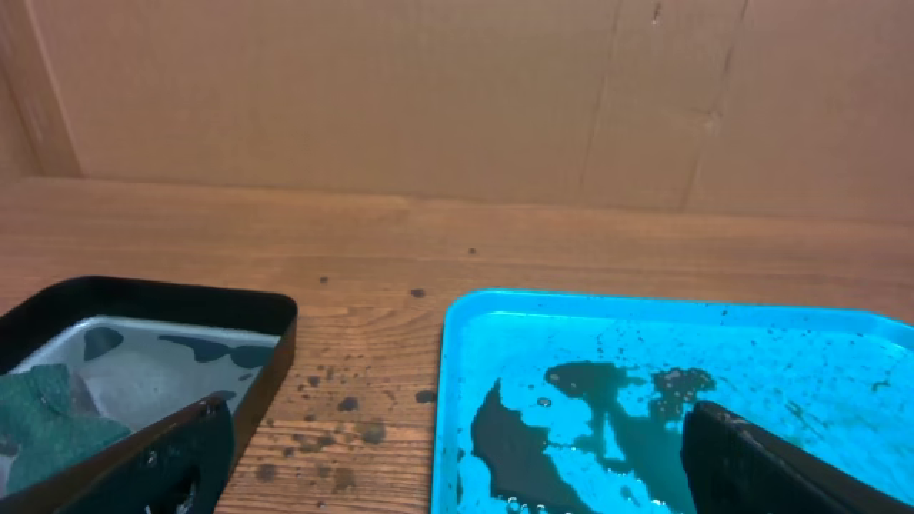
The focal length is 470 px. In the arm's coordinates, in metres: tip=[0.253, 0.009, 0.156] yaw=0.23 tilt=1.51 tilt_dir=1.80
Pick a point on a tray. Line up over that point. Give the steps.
Tray: pixel (563, 363)
Going straight down, the gripper lands: below the picture
Error right in the picture: about 0.091 m
Error up in the picture: about 0.197 m
Picture right, in the arm's axes = (cos(yaw), sin(yaw)) = (cos(0.23), sin(0.23)) = (0.974, 0.228)
Picture up, in the arm's axes = (-sin(yaw), cos(yaw)) = (-0.228, 0.974)
Move = error right * picture right + error up * picture up = 0.091 * (0.974, 0.228) + 0.197 * (-0.228, 0.974) = (0.044, 0.213) m
Goal = tip + move = (0.253, 0.009) + (0.044, 0.213) = (0.297, 0.222) m
Distance to move = sqrt(0.044^2 + 0.213^2) = 0.217 m
Lined up before the move (within 0.02 m)? 0.217 >= 0.02, so no
